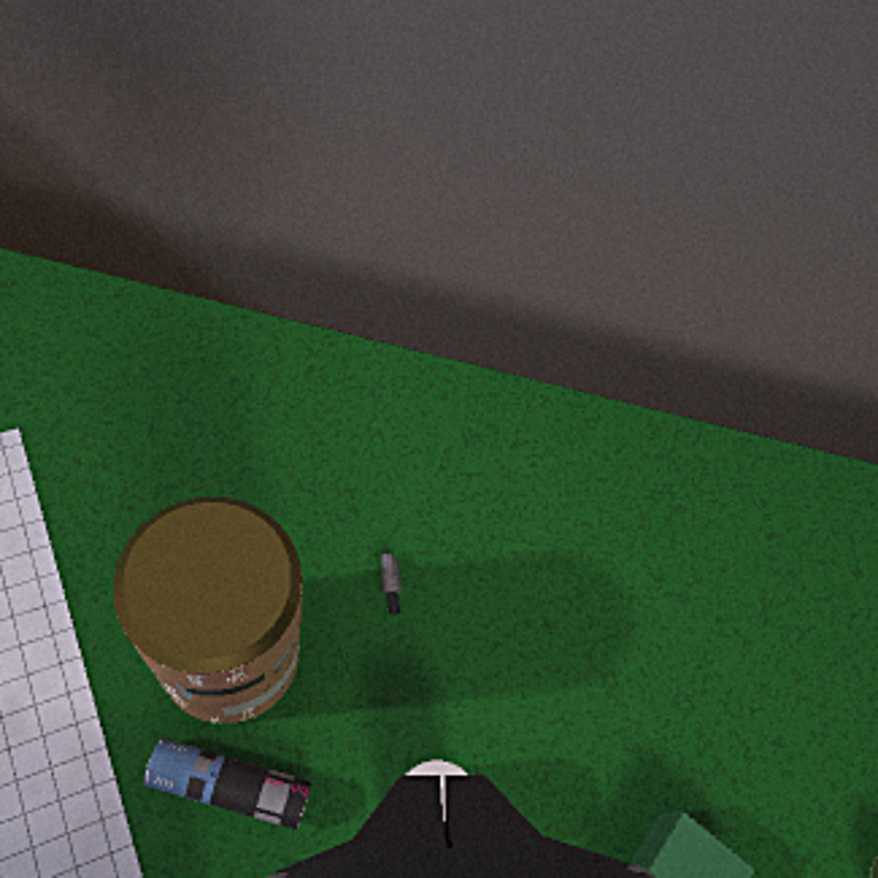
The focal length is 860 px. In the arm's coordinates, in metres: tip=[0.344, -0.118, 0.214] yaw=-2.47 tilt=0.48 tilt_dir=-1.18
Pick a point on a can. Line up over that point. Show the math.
Can: at (214, 606)
Going straight down, the gripper lands at: (347, 843)
Gap right in the image ≈ -0.056 m
Gap up in the image ≈ 0.075 m
Image right, in the arm's axes = (cos(yaw), sin(yaw)) = (cos(-2.47), sin(-2.47)) = (-0.783, -0.622)
Image up, in the arm's axes = (-sin(yaw), cos(yaw)) = (0.622, -0.783)
Move = gap right × image right + gap up × image up = -0.056 × (-0.783, -0.622) + 0.075 × (0.622, -0.783) = (0.090, -0.024) m
New position = tip + move = (0.344, -0.118) + (0.090, -0.024) = (0.434, -0.142) m
Length of the move = √(0.090² + (-0.024)²) = 0.093 m
Already lined up (within 0.02 m)? 0.093 ≥ 0.02, so no
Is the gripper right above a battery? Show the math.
Battery: at (228, 784)
Going straight down, the gripper lands at: (347, 843)
Gap right in the image ≈ -0.053 m
Gap up in the image ≈ 0.024 m
Image right, in the arm's axes = (cos(yaw), sin(yaw)) = (cos(-2.47), sin(-2.47)) = (-0.783, -0.622)
Image up, in the arm's axes = (-sin(yaw), cos(yaw)) = (0.622, -0.783)
Move = gap right × image right + gap up × image up = -0.053 × (-0.783, -0.622) + 0.024 × (0.622, -0.783) = (0.056, 0.014) m
New position = tip + move = (0.344, -0.118) + (0.056, 0.014) = (0.400, -0.104) m
Length of the move = √(0.056² + 0.014²) = 0.058 m
Lined up (within 0.02 m)? 0.058 ≥ 0.02, so no
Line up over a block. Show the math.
Block: at (695, 871)
Going straight down, the gripper lands at: (347, 843)
Gap right in the image ≈ 0.152 m
Gap up in the image ≈ -0.013 m
Image right, in the arm's axes = (cos(yaw), sin(yaw)) = (cos(-2.47), sin(-2.47)) = (-0.783, -0.622)
Image up, in the arm's axes = (-sin(yaw), cos(yaw)) = (0.622, -0.783)
Move = gap right × image right + gap up × image up = 0.152 × (-0.783, -0.622) + (-0.013) × (0.622, -0.783) = (-0.127, -0.084) m
New position = tip + move = (0.344, -0.118) + (-0.127, -0.084) = (0.217, -0.202) m
Length of the move = √((-0.127)² + (-0.084)²) = 0.152 m
Already lined up (within 0.02 m)? 0.152 ≥ 0.02, so no
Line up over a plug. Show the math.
Plug: at (390, 582)
Going straight down, the gripper lands at: (347, 843)
Gap right in the image ≈ 0.018 m
Gap up in the image ≈ 0.121 m
Image right, in the arm's axes = (cos(yaw), sin(yaw)) = (cos(-2.47), sin(-2.47)) = (-0.783, -0.622)
Image up, in the arm's axes = (-sin(yaw), cos(yaw)) = (0.622, -0.783)
Move = gap right × image right + gap up × image up = 0.018 × (-0.783, -0.622) + 0.121 × (0.622, -0.783) = (0.061, -0.106) m
New position = tip + move = (0.344, -0.118) + (0.061, -0.106) = (0.405, -0.224) m
Length of the move = √(0.061² + (-0.106)²) = 0.122 m
Already lined up (within 0.02 m)? 0.122 ≥ 0.02, so no
